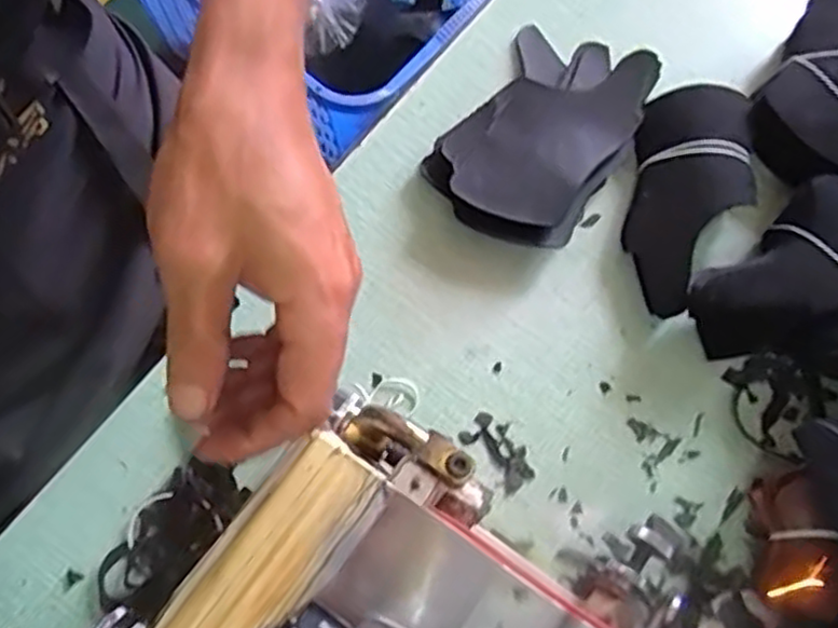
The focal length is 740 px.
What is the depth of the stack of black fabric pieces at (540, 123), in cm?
48.6
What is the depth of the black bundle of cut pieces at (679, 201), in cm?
47.1
